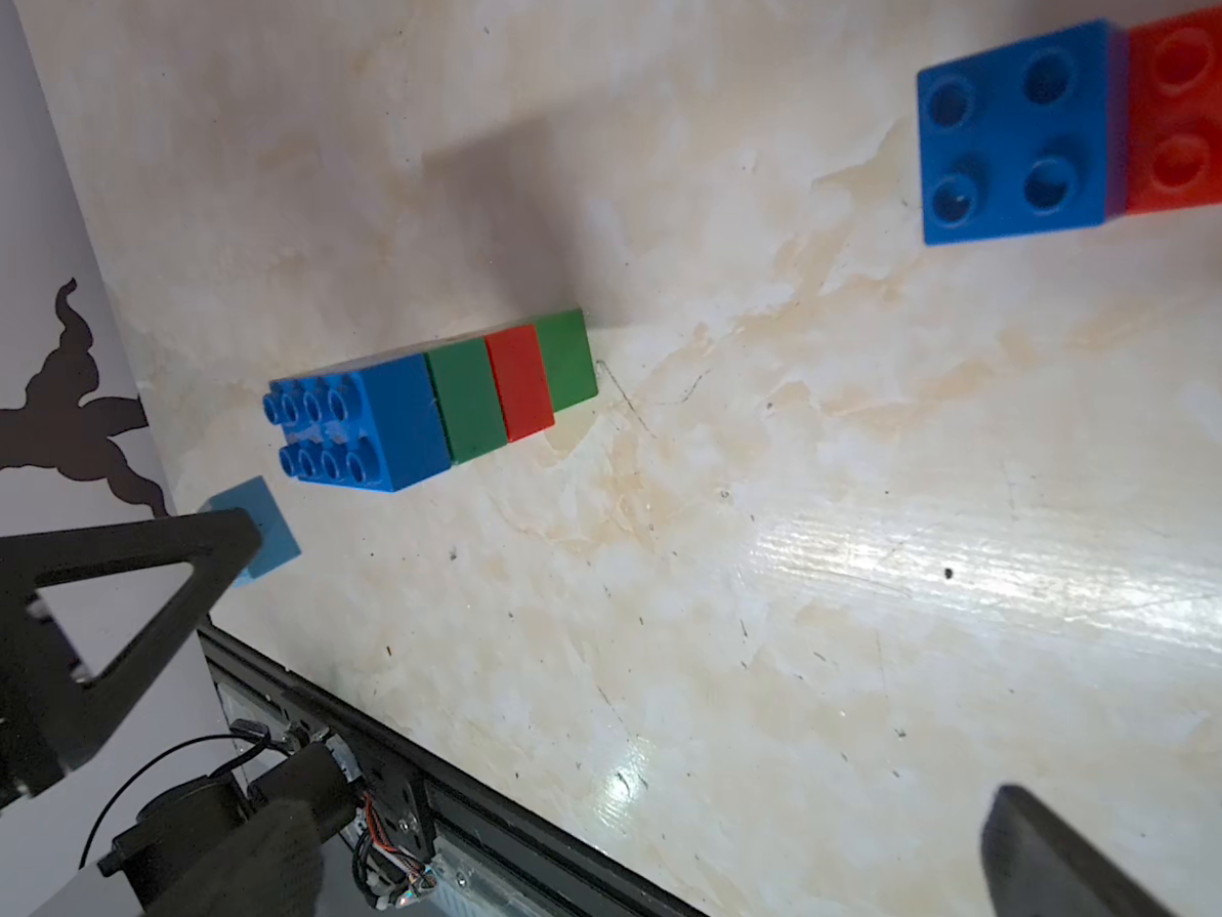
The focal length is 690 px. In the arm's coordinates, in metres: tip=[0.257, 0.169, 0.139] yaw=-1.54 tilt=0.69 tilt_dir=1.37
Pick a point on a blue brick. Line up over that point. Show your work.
Blue brick: pixel (1023, 111)
Going straight down, the gripper lands at: (952, 518)
Error right in the picture ≈ 0.013 m
Error up in the picture ≈ 0.094 m
Picture right, in the arm's axes = (cos(yaw), sin(yaw)) = (cos(-1.54), sin(-1.54)) = (0.031, -1.000)
Picture up, in the arm's axes = (-sin(yaw), cos(yaw)) = (1.000, 0.031)
Move = error right × picture right + error up × picture up = 0.013 × (0.031, -1.000) + 0.094 × (1.000, 0.031) = (0.094, -0.010) m
Target = tip + move = (0.257, 0.169) + (0.094, -0.010) = (0.351, 0.159) m
Distance to move = √(0.094² + (-0.010)²) = 0.095 m
Lined up to begin with (within 0.02 m)? 0.095 ≥ 0.02, so no
